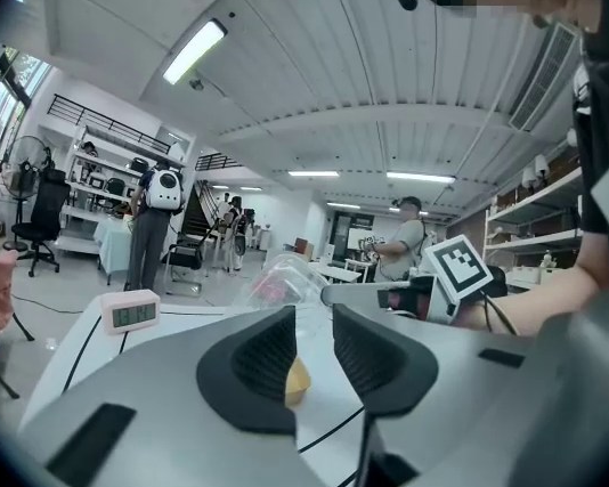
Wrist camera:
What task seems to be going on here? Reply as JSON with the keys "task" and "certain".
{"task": "handling a clear plastic object and a small yellowish item on a white table with grippers", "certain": false}
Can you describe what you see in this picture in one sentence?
Past my two black gripper fingers is a white table with a pink digital timer, a clear plastic object and a small yellowish item, in a bright workshop-like room with several people, shelves and chairs.
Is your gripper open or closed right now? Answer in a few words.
Open, with a gap between the fingers.
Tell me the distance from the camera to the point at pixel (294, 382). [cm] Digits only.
28
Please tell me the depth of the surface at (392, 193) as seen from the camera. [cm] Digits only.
429
